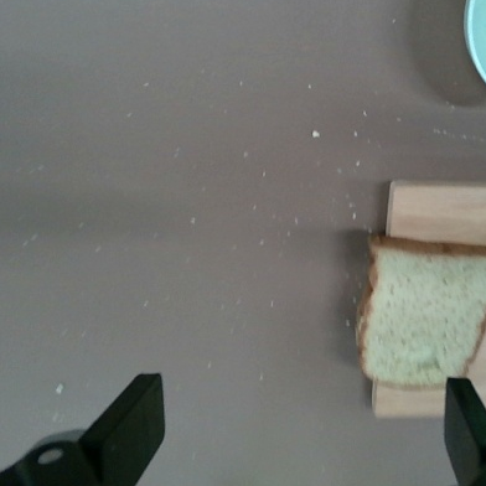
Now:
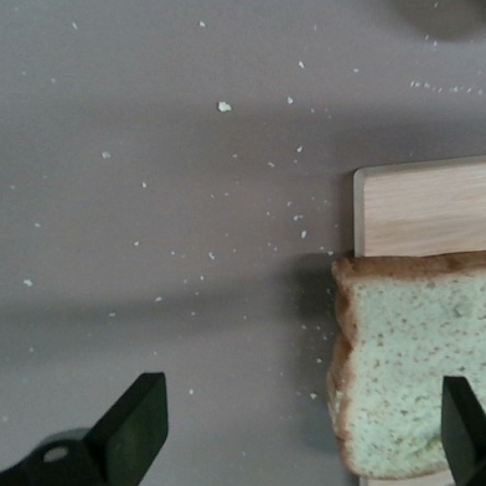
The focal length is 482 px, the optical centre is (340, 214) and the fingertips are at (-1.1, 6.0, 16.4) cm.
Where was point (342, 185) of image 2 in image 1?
[382, 189]
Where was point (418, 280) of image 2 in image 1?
[420, 256]
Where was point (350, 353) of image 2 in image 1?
[371, 294]
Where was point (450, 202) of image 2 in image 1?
[451, 209]
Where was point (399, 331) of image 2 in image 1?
[405, 286]
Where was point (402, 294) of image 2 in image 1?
[409, 262]
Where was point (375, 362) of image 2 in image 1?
[387, 304]
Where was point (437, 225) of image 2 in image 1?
[441, 223]
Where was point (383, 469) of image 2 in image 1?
[385, 377]
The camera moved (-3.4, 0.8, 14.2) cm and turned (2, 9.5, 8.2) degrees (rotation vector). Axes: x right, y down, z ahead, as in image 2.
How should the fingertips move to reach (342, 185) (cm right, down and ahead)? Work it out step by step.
Match in image 1: (382, 189)
Lens distortion: small
Corrected for the turn = (382, 189) rotated by (-2, -9.5, -8.2) degrees = (299, 206)
Disparity in x = 299 - 342 = -43 px
Pixels from centre = 299 - 340 = -41 px
Depth = (focal length · move right - pixels from centre · move ahead) / disparity = (482 · (-3.4) - (-41) · 14.2) / (-43) = (-1638.8 - (-582.2)) / (-43) = -1056.6 / (-43) = 24.6 cm
Right of the camera = (x - centre x) · depth / focal length = (342 - 340) · 24.6 / 482 = 0.1 cm
Down from the camera = (y - centre y) · depth / focal length = (185 - 214) · 24.6 / 482 = -1.5 cm
Offset = (right, down, depth) - fingertips = (0.1, -1.5, 24.6) - (-1.1, 6.0, 16.4) = (1.2, -7.5, 8.2) cm
Between the fingers? no
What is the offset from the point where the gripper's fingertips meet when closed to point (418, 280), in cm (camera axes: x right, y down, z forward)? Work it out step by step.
Match in image 1: (420, 256)
Lens distortion: small
Corrected for the turn = (420, 256) rotated by (-2, -9.5, -8.2) degrees = (346, 266)
Disparity in x = 346 - 418 = -72 px
Pixels from centre = 346 - 340 = 6 px
Depth = (focal length · move right - pixels from centre · move ahead) / disparity = (482 · (-3.4) - 6 · 14.2) / (-72) = (-1638.8 - 85.2) / (-72) = -1724 / (-72) = 23.9 cm
Right of the camera = (x - centre x) · depth / focal length = (418 - 340) · 23.9 / 482 = 3.9 cm
Down from the camera = (y - centre y) · depth / focal length = (280 - 214) · 23.9 / 482 = 3.3 cm
Offset = (right, down, depth) - fingertips = (3.9, 3.3, 23.9) - (-1.1, 6.0, 16.4) = (5.0, -2.7, 7.5) cm
Between the fingers? no
